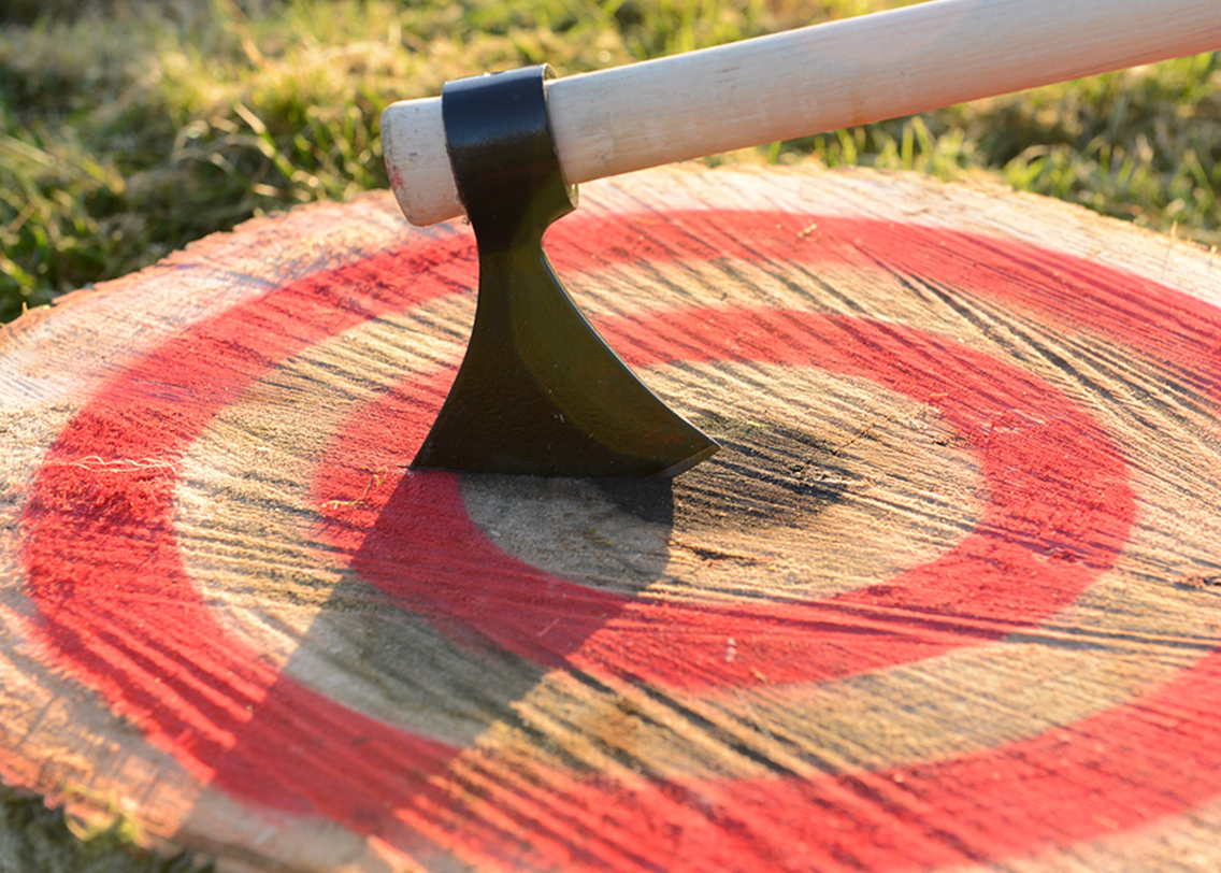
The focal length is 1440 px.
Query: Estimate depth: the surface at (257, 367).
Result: around 57.0 centimeters
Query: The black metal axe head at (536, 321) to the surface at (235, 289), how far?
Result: around 17.2 centimeters
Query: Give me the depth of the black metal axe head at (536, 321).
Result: around 50.6 centimeters
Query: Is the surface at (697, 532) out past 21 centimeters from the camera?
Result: yep
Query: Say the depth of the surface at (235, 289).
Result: around 61.3 centimeters
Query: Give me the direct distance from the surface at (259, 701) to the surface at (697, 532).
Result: around 15.4 centimeters
